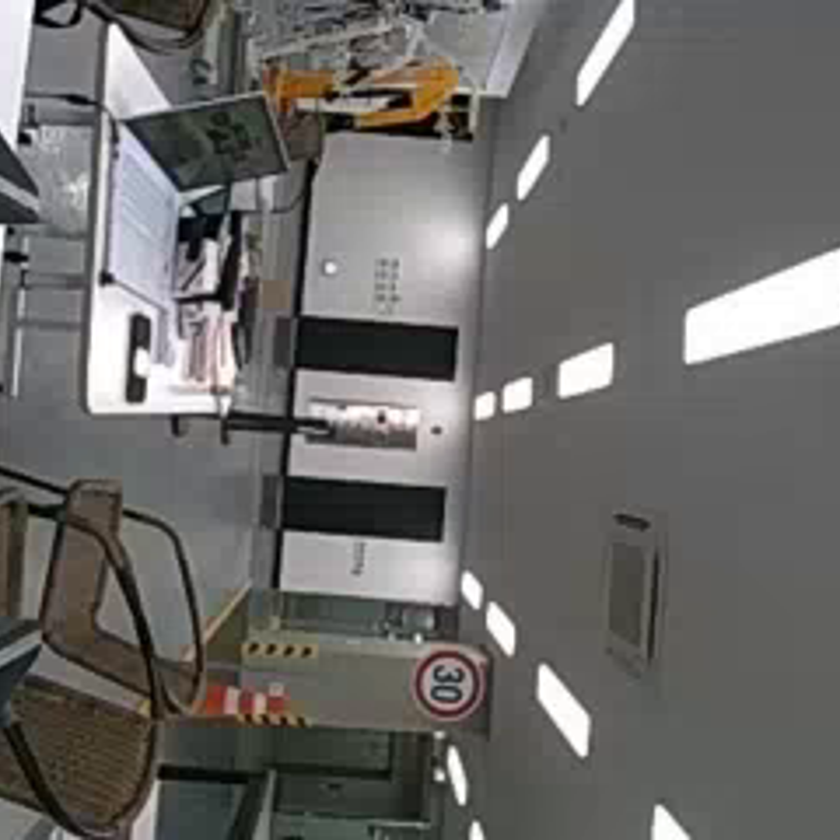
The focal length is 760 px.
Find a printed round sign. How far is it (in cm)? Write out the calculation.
Location: (446, 680)
Opposite edges: (414, 686), (481, 686)
Size in pixels = 481 − 414 = 67 px
Physical size ≈ 42.2 cm
Depth = focal length × physical size ÷ size in pixels = 760 × 42.2 ÷ 67 = 478.7 cm
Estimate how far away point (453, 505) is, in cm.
919.6
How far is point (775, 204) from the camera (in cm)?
307.8
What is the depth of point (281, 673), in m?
7.90
